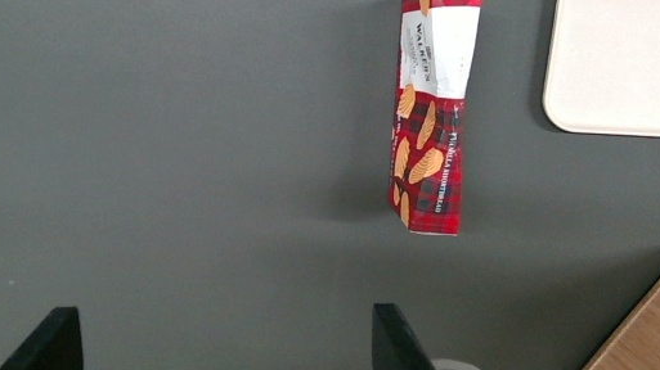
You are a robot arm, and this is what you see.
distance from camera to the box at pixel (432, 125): 16.8 in
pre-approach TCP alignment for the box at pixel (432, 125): Right 6.4 in, up 1.2 in
